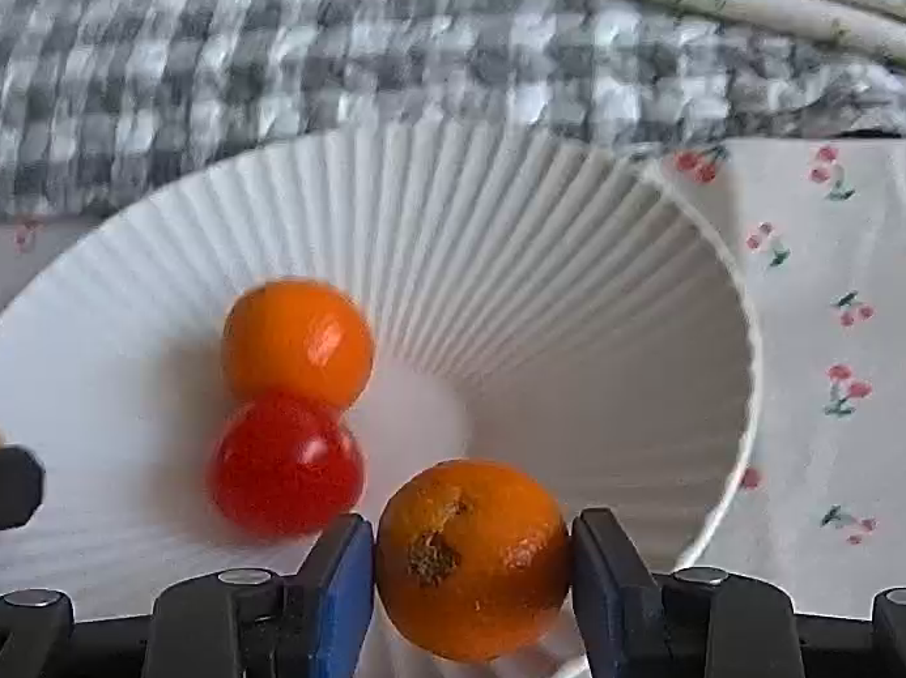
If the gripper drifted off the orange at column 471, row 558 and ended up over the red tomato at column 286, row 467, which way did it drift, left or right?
left
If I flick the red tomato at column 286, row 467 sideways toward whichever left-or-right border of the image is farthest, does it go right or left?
right
